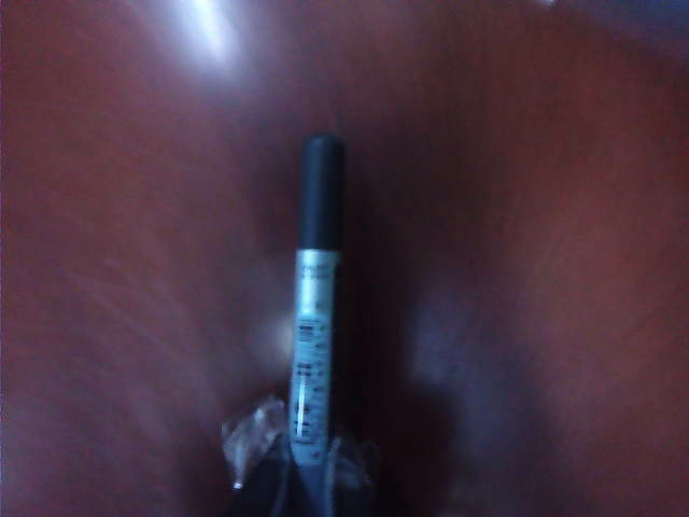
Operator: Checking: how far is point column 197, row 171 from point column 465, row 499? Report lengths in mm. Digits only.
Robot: 112
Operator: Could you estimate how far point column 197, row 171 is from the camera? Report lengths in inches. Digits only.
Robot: 5.1
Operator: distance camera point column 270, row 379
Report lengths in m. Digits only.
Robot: 0.132
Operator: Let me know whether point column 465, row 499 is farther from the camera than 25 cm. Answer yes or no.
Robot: No.
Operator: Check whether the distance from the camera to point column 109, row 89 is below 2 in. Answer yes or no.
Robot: No.
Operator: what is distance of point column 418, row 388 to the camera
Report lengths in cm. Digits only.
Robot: 13.1
